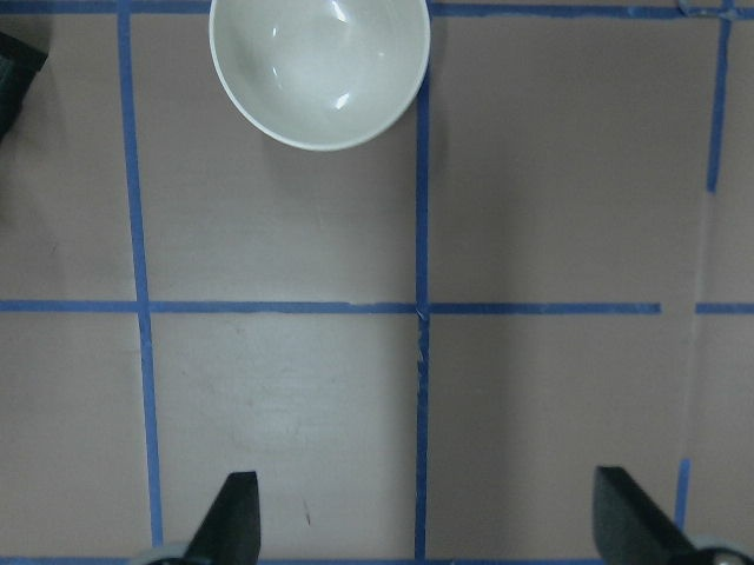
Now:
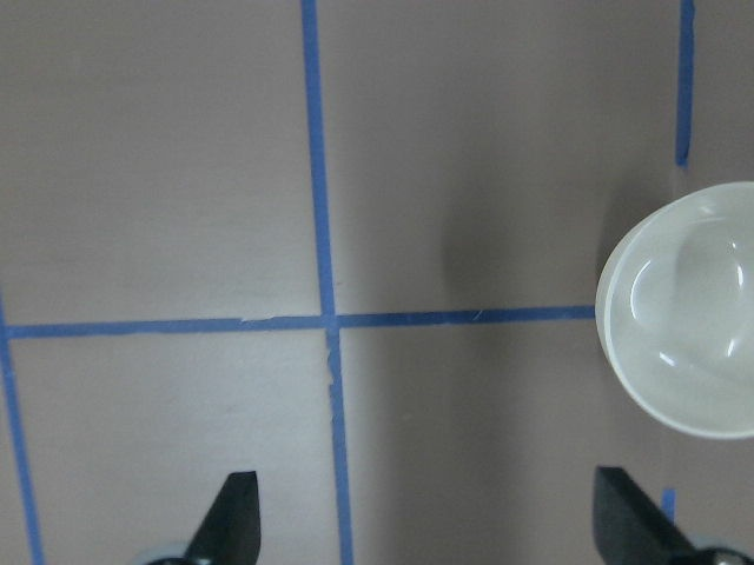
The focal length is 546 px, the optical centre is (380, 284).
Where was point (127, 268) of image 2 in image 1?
[255, 257]
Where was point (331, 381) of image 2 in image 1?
[420, 359]
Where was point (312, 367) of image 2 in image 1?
[405, 346]
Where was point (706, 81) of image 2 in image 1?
[740, 127]
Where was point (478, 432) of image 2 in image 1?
[539, 405]
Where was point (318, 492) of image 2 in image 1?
[402, 451]
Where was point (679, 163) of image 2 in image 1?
[715, 191]
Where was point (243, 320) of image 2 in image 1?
[350, 304]
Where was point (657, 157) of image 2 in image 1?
[698, 185]
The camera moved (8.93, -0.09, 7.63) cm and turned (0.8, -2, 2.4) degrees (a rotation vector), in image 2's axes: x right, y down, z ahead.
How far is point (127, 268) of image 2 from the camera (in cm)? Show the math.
Same point in image 1: (255, 257)
Lens distortion: small
Corrected for the turn = (255, 257) rotated by (-0.8, 2, -2.4) degrees = (274, 270)
Disparity in x = 274 - 127 = 147 px
Pixels from centre = 274 - 380 = -106 px
Depth = (focal length * move right - pixels from centre * move ahead) / disparity = (546 * 8.93 - (-106) * 7.63) / 147 = (4875.78 - (-808.78)) / 147 = 5684.56 / 147 = 38.7 cm
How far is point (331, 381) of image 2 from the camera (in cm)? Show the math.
Same point in image 1: (420, 359)
Lens distortion: small
Corrected for the turn = (420, 359) rotated by (-0.8, 2, -2.4) degrees = (443, 365)
Disparity in x = 443 - 331 = 112 px
Pixels from centre = 443 - 380 = 63 px
Depth = (focal length * move right - pixels from centre * move ahead) / disparity = (546 * 8.93 - 63 * 7.63) / 112 = (4875.78 - 480.69) / 112 = 4395.09 / 112 = 39.2 cm
